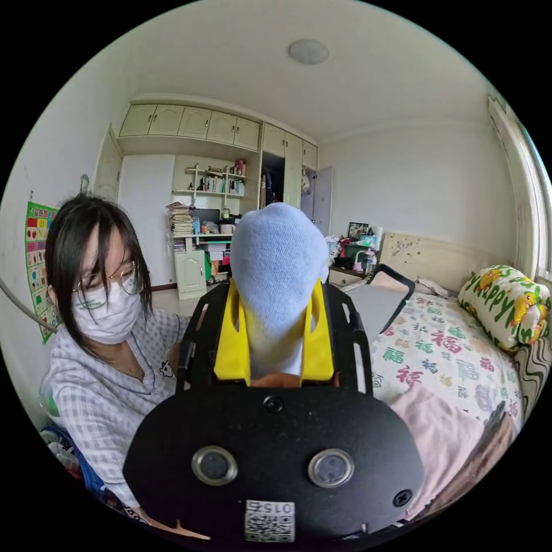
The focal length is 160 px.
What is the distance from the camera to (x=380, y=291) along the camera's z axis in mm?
1510

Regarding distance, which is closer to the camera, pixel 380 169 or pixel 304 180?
pixel 380 169

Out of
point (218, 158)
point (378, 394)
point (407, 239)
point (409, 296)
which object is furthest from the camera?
point (218, 158)

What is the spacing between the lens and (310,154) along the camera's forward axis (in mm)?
2956

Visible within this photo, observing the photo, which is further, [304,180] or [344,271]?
[304,180]

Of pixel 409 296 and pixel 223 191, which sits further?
pixel 223 191

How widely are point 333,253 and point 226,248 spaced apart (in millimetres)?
1919

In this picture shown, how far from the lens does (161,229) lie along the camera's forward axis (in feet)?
7.874

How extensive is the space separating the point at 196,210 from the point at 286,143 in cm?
219.3

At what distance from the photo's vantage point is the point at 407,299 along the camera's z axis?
4.271 feet

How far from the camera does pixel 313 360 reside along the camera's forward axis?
63 millimetres

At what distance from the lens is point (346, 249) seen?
2519 millimetres

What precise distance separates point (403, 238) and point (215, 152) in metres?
3.577

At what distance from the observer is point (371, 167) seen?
226.1 centimetres

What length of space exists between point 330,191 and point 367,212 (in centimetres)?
95.8

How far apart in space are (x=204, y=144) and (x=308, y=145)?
222.5 cm

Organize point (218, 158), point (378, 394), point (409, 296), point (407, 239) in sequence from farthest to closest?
point (218, 158) > point (407, 239) > point (409, 296) > point (378, 394)

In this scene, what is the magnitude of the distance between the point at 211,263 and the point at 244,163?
213.6cm

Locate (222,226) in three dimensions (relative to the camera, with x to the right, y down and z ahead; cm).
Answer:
(-91.8, -88.5, 258.2)

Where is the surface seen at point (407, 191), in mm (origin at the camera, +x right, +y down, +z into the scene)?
(2127, -1414, 1880)

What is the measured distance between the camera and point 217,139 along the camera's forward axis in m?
1.980

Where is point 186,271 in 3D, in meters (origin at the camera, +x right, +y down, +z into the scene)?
(-1.410, -0.113, 2.302)

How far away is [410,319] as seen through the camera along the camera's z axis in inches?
36.53
